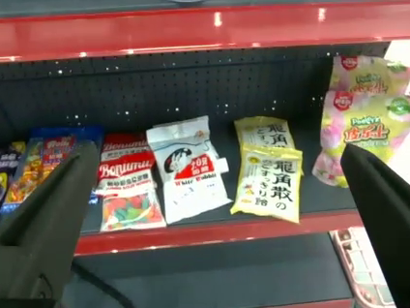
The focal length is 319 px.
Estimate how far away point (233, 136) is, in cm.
78.0
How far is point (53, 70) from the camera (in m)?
0.669
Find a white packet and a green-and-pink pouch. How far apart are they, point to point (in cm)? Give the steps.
White packet: pixel (186, 170), depth ≈ 66.5 cm
Green-and-pink pouch: pixel (364, 112), depth ≈ 59.4 cm
Offset in the image plane ≈ 35.3 cm
Depth offset = 66.5 − 59.4 = 7.1 cm
Distance = √(offset in the image plane² + depth offset²) = √(35.3² + 7.1²) = 36.0 cm
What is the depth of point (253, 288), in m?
0.930
